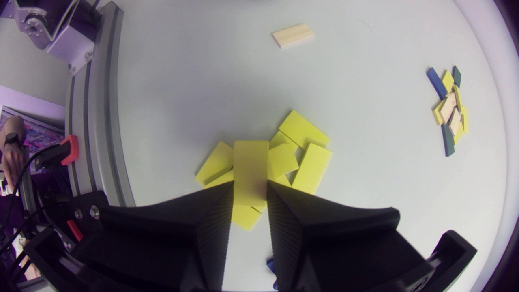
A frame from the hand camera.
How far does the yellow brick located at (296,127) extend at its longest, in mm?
About 36 millimeters, I think.
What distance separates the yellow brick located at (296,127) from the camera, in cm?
The camera is 15.1 centimeters from the yellow brick located at (296,127).
